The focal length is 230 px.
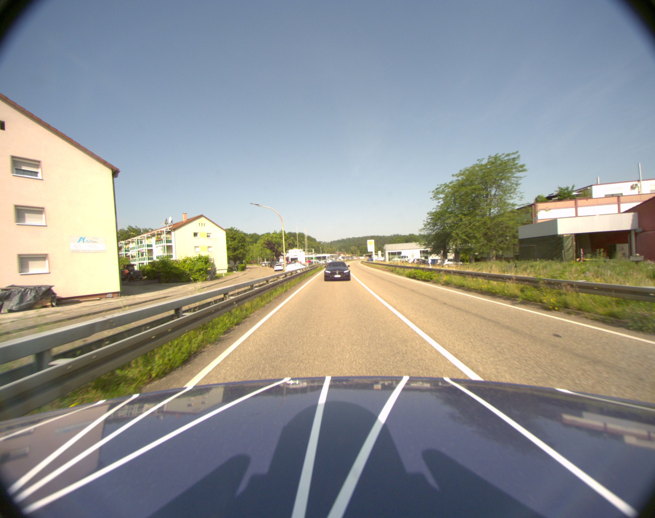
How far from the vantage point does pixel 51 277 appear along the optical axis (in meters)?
13.1

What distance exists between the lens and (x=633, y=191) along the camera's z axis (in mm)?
36742

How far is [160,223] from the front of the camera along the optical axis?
48976mm

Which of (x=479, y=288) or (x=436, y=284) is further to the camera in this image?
(x=436, y=284)

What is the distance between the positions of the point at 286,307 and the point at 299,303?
0.89 metres

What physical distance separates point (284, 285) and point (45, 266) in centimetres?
1392

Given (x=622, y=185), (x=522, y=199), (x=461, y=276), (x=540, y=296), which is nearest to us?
(x=540, y=296)

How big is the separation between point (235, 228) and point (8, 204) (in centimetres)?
6185

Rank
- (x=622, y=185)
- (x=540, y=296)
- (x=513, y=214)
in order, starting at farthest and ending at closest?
1. (x=622, y=185)
2. (x=513, y=214)
3. (x=540, y=296)

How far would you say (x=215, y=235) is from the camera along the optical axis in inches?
1796

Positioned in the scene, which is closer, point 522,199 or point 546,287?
point 546,287

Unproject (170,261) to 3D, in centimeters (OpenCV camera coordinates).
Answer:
(-1798, -2, 2619)

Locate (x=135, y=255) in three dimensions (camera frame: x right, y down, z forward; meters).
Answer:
(-43.80, -1.34, 52.06)

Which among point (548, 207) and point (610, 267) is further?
point (548, 207)

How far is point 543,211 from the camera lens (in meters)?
35.9

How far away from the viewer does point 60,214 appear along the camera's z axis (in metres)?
13.4

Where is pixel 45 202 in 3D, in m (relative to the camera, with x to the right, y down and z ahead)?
(-16.01, -3.32, 13.02)

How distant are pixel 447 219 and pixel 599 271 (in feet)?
99.0

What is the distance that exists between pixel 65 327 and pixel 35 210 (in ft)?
31.1

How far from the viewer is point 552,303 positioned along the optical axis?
256 inches

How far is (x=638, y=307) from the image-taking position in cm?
475

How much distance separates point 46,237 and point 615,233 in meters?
45.2

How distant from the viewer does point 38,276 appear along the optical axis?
12.7m
